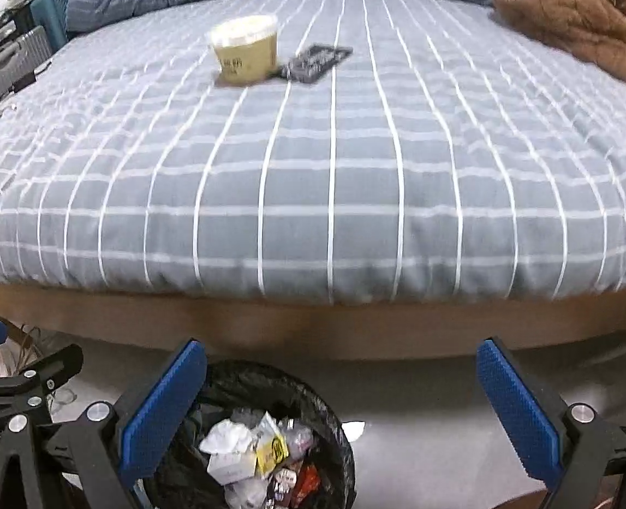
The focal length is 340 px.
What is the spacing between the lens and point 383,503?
49.8 cm

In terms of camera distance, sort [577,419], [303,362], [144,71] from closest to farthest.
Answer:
[577,419] < [144,71] < [303,362]

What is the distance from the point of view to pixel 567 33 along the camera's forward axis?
435mm

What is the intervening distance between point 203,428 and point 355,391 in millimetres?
307

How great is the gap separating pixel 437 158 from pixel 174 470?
20.33 inches

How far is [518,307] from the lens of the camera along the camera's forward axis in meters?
0.29

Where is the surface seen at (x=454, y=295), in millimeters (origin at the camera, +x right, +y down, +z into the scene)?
(109, 32, 243)

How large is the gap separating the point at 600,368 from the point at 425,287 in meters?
0.74

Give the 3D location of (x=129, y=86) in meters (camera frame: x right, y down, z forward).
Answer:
(-0.271, -0.238, 0.390)

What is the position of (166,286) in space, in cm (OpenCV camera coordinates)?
(-11.9, 2.6, 25.5)

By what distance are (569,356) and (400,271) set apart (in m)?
0.69

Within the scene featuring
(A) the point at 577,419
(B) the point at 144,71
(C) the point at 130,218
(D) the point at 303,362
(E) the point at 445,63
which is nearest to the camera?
(A) the point at 577,419

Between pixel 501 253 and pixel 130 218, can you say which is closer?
pixel 501 253

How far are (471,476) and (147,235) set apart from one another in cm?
68.1

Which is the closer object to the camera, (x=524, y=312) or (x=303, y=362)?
(x=524, y=312)

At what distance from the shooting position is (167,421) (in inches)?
3.20

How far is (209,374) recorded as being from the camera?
421mm

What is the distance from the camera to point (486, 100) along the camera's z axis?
314 millimetres

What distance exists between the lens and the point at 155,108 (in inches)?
13.27

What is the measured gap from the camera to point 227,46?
1.000 feet

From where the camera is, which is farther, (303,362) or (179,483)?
(303,362)

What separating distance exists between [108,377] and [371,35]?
2.973ft

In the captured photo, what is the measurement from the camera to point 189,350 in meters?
0.10
